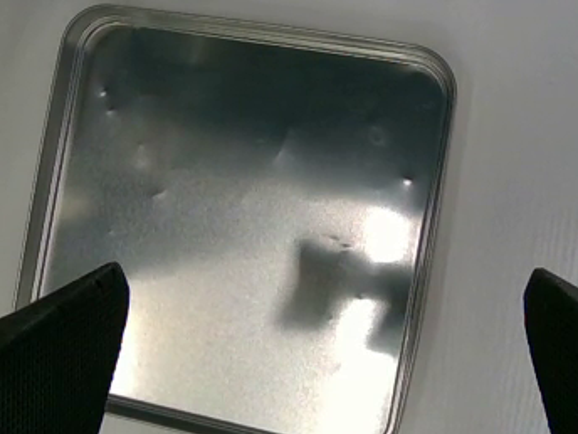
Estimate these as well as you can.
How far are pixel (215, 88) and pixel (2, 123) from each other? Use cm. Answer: 11.1
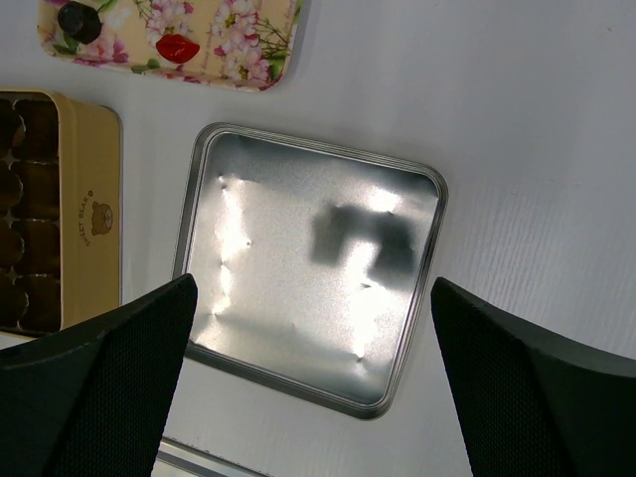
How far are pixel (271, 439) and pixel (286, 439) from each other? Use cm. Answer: 1.3
